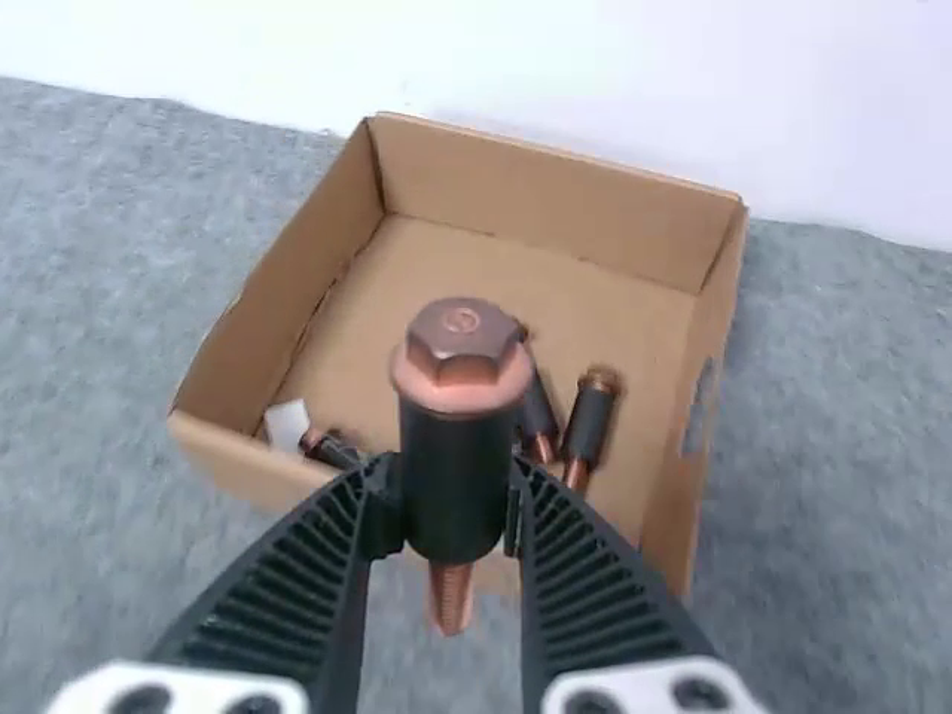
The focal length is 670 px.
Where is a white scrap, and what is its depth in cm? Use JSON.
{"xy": [286, 421], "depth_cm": 31.3}
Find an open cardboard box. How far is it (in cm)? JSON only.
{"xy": [432, 171], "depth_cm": 35.4}
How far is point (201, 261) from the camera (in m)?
0.37
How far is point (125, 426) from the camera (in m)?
0.31
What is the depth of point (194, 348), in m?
0.34
